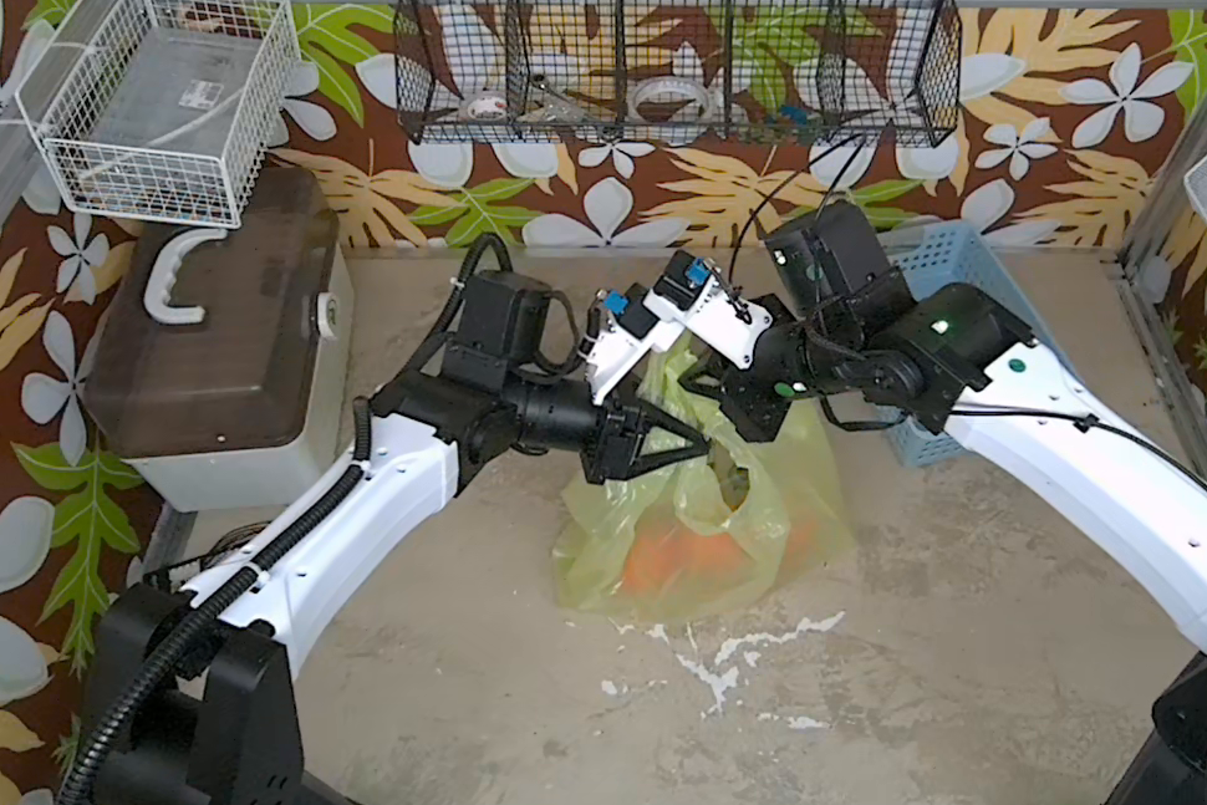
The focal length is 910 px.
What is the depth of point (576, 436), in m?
0.701
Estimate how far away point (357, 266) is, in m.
1.253
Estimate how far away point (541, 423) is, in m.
0.692
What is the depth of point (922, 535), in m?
0.970
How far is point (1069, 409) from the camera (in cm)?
50.8
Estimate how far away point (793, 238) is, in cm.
58.7
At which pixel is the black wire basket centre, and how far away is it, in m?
(625, 45), 0.988 m
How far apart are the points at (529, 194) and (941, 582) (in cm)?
68.8
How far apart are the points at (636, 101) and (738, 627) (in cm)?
56.0
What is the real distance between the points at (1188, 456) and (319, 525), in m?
0.984
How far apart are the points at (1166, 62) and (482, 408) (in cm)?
90.3
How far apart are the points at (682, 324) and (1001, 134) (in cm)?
65.7
